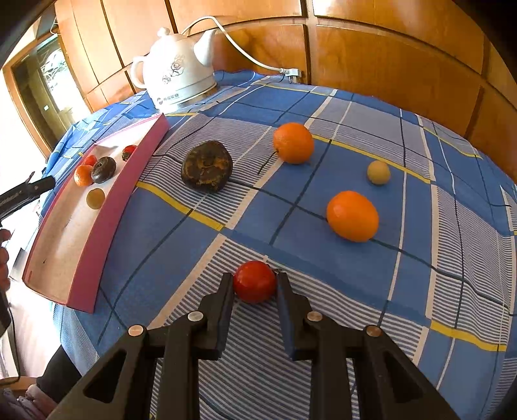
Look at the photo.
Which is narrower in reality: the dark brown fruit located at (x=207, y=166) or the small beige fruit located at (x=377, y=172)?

small beige fruit

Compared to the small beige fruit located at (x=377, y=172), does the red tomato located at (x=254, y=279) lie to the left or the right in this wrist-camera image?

left

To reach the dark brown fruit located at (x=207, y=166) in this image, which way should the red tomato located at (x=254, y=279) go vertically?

up

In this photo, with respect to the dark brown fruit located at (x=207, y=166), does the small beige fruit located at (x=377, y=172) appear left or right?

right

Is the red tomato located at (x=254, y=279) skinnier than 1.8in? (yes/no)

Yes.

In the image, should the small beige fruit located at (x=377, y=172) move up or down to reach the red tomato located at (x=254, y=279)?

down

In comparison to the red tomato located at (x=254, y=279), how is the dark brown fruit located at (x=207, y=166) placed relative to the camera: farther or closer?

farther

